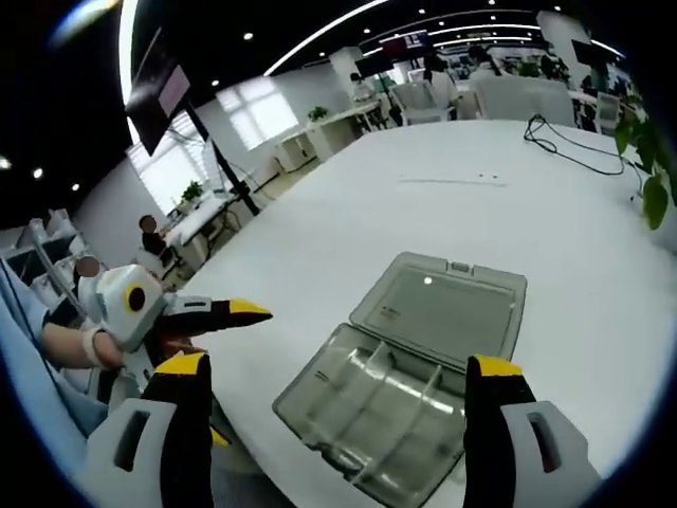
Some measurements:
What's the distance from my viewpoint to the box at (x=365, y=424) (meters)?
Looks like 0.167 m.
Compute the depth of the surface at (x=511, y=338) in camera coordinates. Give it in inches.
It's 5.5 in away.
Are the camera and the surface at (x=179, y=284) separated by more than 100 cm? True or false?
true
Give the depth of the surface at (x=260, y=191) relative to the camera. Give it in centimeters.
Roughly 430.5 cm from the viewpoint.
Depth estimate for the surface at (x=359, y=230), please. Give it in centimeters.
That's 41.6 cm.
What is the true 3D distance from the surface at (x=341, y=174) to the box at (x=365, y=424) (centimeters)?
That's roughly 70.4 cm.
